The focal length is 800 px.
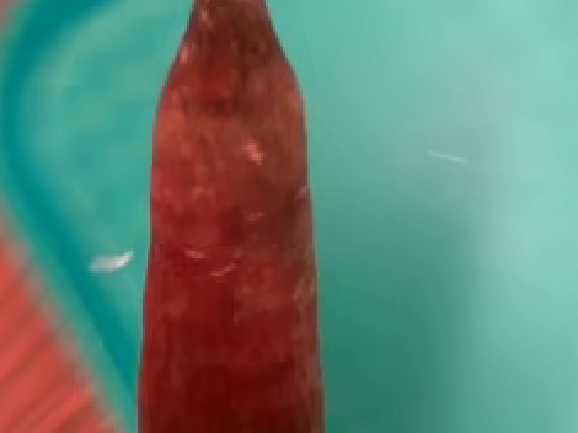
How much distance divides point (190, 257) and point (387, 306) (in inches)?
6.05

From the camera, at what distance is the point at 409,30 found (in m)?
0.225

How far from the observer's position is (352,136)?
22.7 centimetres

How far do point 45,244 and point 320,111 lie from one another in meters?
0.093

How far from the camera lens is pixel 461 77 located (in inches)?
8.76

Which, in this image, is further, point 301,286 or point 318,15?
point 318,15

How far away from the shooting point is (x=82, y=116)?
0.790 feet

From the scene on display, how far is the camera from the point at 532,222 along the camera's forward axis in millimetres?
218

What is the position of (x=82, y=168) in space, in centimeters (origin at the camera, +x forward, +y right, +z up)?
(24.0, -6.3, 1.5)

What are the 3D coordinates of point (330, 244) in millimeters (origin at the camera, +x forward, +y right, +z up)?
(226, 11, -8)

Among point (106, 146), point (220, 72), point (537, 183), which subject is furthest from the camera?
point (106, 146)

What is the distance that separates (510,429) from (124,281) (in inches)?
4.56

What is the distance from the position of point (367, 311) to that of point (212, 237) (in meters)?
0.154

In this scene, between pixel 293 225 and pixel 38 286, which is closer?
pixel 293 225

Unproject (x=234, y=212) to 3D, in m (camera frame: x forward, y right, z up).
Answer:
(0.075, -0.005, 0.000)

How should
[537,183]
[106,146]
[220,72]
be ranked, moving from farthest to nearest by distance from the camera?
[106,146]
[537,183]
[220,72]

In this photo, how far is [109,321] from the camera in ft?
0.774

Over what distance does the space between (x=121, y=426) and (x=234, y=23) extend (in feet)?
0.612

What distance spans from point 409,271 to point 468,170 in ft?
0.104

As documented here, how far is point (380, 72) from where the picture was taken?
0.226m

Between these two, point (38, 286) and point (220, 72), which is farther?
point (38, 286)

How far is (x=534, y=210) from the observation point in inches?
8.60

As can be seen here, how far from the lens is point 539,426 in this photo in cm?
21.7
